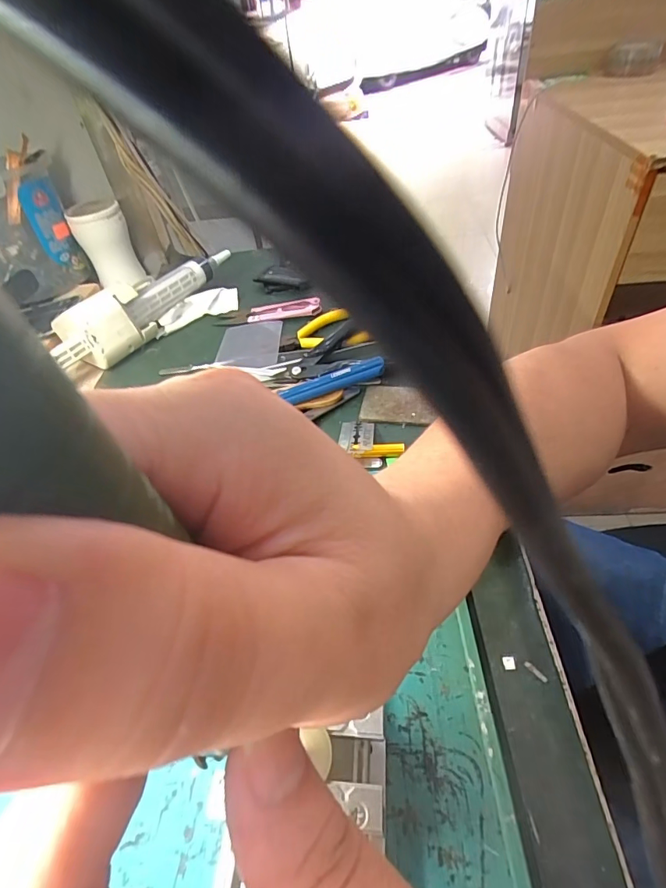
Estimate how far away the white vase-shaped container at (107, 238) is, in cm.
48.5
